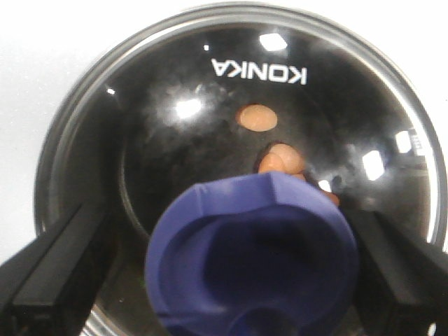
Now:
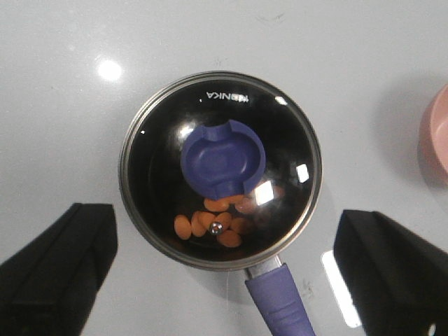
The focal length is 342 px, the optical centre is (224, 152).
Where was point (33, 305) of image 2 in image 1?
on the gripper
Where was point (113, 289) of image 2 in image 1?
hidden
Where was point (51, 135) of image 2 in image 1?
out of view
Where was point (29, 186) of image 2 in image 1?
out of view
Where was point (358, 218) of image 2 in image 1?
on the gripper
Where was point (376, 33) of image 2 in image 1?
out of view
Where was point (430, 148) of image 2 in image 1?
out of view
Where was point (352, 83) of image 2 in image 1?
out of view
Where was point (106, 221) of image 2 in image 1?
on the gripper
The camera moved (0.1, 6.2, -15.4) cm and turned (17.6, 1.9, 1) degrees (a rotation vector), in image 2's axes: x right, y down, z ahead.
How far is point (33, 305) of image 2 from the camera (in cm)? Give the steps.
Match in image 1: it moves with the camera, so can't triangulate
Estimated depth ≈ 7.0 cm
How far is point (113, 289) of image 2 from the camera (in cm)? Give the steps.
Match in image 1: hidden, so can't triangulate
Estimated depth ≈ 36.1 cm
